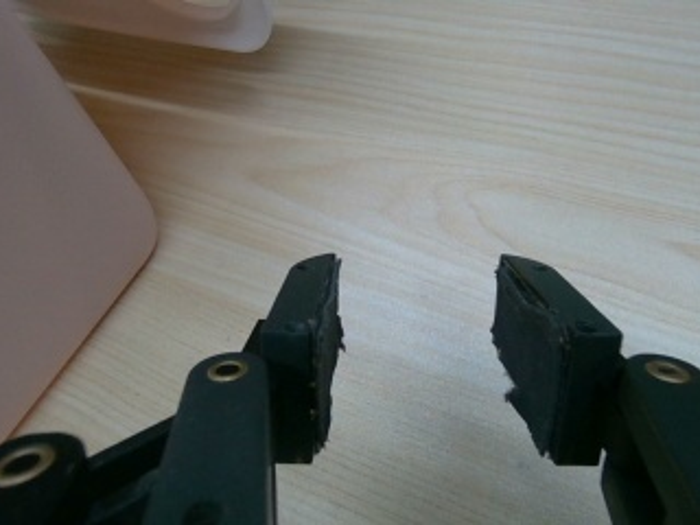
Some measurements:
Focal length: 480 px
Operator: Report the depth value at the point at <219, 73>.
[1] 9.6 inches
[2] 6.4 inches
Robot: [1]
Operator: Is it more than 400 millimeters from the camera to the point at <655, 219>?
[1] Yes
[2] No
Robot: [2]
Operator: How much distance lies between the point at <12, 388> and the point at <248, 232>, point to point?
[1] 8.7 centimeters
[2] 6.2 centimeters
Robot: [1]
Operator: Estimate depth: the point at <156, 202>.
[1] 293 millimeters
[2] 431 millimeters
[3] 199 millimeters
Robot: [3]
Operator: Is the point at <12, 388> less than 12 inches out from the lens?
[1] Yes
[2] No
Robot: [1]
